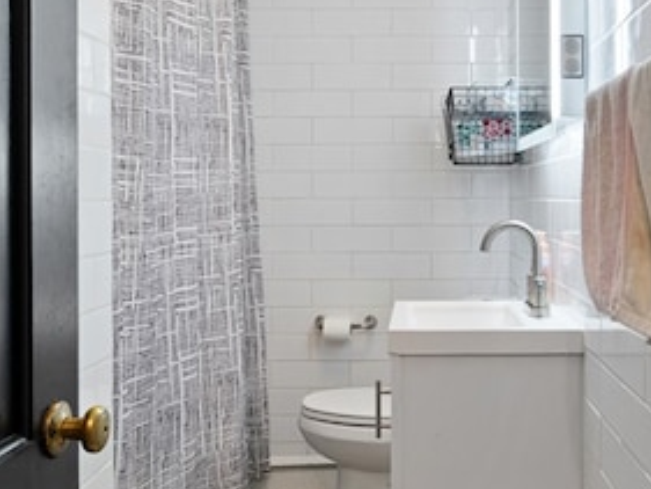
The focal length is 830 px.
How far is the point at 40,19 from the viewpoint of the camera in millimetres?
888

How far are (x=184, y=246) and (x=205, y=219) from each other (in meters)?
0.16

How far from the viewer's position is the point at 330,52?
3.18 m

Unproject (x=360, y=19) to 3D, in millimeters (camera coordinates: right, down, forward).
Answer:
(138, -862, 3158)

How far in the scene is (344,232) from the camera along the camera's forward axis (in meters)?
3.19

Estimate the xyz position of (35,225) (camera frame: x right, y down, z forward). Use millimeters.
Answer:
(-290, -20, 883)

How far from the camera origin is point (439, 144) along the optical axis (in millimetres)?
3140

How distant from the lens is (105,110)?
1.59 meters

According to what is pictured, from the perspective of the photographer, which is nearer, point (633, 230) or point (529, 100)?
point (633, 230)

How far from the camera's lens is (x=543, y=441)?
1672mm

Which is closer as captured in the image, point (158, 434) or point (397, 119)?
point (158, 434)

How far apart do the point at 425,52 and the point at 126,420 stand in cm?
179

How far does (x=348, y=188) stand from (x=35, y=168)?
235cm

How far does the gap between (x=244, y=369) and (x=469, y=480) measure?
4.66ft

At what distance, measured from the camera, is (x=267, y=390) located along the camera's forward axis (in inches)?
126

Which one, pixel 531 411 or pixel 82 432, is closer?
pixel 82 432

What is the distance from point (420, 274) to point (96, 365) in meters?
1.78

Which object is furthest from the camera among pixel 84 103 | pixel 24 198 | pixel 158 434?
pixel 158 434

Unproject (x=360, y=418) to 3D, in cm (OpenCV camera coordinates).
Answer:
(11, 51, 249)

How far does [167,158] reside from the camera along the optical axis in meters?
2.34

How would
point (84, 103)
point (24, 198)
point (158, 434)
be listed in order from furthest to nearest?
point (158, 434), point (84, 103), point (24, 198)

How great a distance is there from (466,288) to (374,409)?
2.47 feet

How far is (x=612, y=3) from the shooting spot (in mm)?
1465
